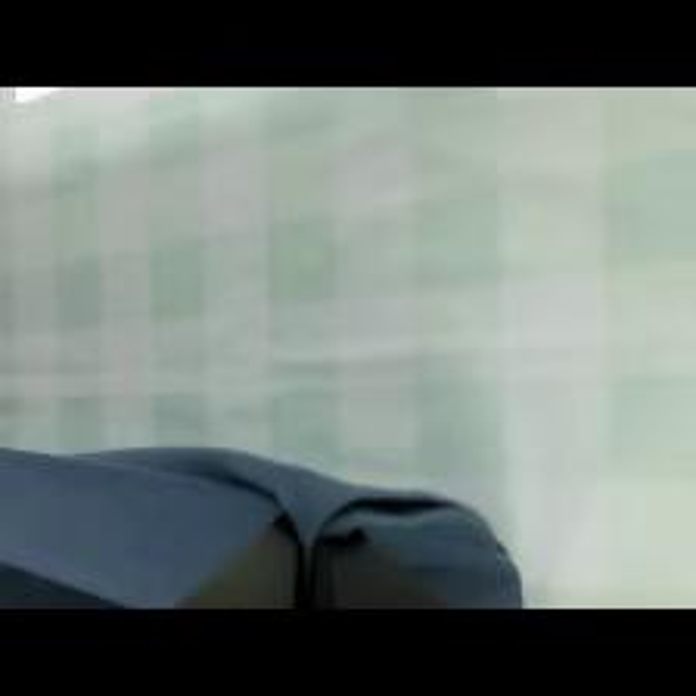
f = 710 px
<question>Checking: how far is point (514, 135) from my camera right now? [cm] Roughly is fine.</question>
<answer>around 29 centimeters</answer>
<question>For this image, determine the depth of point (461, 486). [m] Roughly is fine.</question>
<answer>around 0.31 meters</answer>
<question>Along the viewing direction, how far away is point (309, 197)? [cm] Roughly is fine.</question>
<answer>around 35 centimeters</answer>
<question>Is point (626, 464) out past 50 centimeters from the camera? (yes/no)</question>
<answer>no</answer>
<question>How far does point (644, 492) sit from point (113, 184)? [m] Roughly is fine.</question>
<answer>around 0.32 meters</answer>
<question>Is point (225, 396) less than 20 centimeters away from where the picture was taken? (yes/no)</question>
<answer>no</answer>
